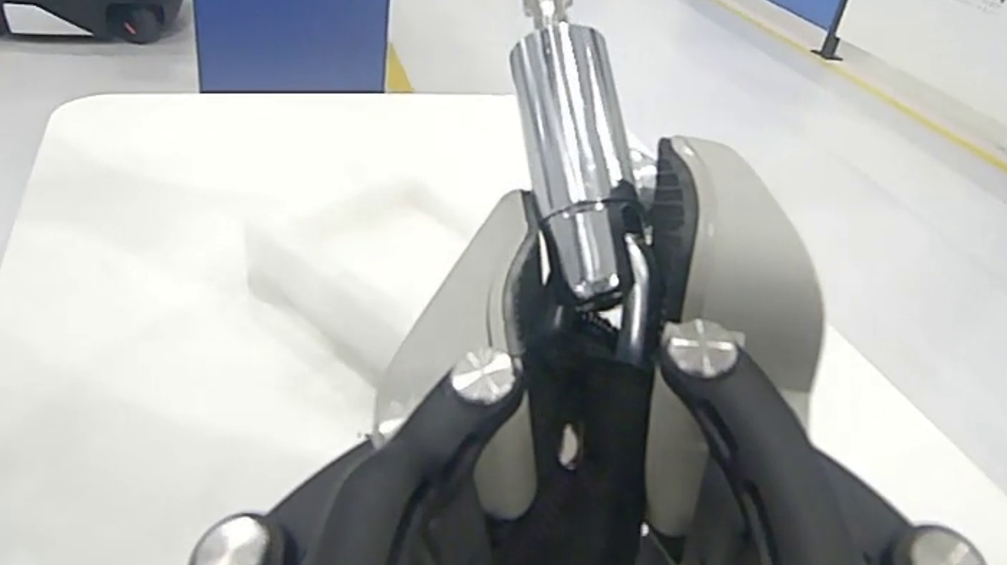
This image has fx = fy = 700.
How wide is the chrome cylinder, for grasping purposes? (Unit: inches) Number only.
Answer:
0.6
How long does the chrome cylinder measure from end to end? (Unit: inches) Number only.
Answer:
1.9
